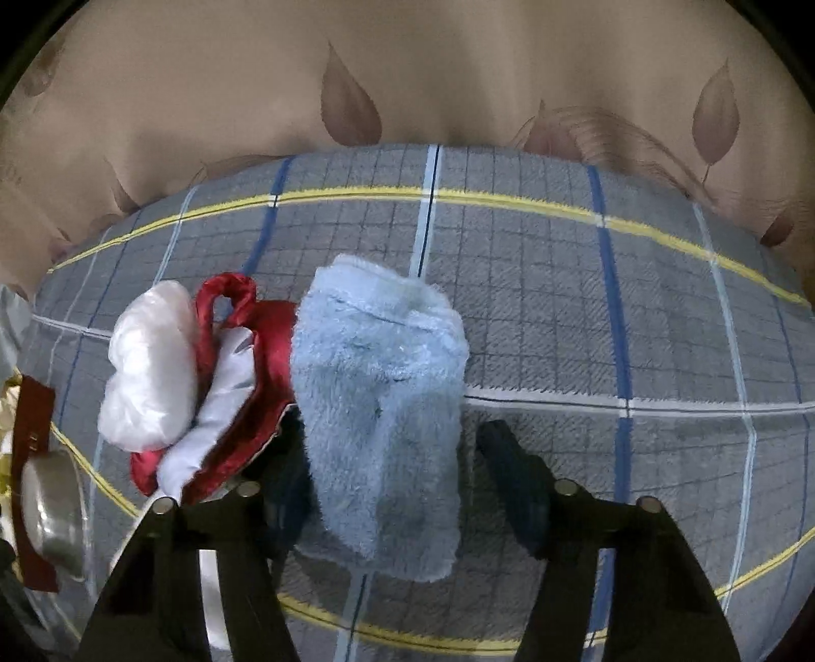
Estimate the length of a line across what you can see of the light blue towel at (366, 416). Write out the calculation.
True size ≈ 5.1 cm
Opposite edges: (301, 413), (460, 421)
Apparent size = sqrt((460 - 301)^2 + (421 - 413)^2) = 159 px
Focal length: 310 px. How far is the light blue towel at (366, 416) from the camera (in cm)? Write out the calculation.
Depth = focal length * true size / apparent size = 310 * 5.1 / 159 = 9.9 cm
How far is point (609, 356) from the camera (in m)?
0.12
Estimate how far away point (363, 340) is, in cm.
10.3
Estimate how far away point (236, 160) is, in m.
0.20
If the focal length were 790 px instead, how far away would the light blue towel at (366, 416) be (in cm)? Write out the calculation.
Depth = focal length * true size / apparent size = 790 * 5.1 / 159 = 25.3 cm
